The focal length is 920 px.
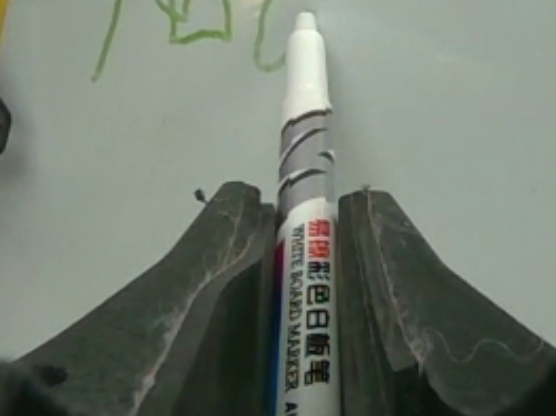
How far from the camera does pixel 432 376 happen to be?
74mm

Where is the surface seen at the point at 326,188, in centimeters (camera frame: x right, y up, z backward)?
(0.8, 0.3, -14.1)

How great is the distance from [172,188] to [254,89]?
37 mm

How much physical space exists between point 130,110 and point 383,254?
136 mm

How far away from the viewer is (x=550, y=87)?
175 mm

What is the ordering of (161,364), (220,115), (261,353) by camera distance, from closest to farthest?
1. (161,364)
2. (261,353)
3. (220,115)

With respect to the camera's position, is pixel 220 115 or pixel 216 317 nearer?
pixel 216 317

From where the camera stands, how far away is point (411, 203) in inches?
7.81

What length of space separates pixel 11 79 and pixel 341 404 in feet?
0.544

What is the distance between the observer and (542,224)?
18.4 cm

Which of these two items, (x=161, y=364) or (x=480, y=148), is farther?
(x=480, y=148)

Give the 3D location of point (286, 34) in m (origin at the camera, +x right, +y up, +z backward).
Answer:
(0.002, 0.039, -0.202)

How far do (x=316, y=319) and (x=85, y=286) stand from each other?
149 millimetres

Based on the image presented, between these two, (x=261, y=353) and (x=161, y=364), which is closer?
(x=161, y=364)

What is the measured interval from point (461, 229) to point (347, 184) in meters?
0.027

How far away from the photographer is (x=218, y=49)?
212 mm

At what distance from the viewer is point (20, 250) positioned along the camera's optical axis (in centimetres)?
26.7

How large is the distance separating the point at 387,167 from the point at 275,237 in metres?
0.071

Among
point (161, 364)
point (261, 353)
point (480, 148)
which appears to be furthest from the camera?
point (480, 148)

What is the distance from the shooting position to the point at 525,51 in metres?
0.176

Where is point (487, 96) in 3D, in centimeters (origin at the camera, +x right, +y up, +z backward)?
(4.2, 2.3, -18.2)

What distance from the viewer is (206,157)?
223 millimetres

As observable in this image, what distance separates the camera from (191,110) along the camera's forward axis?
0.222 metres
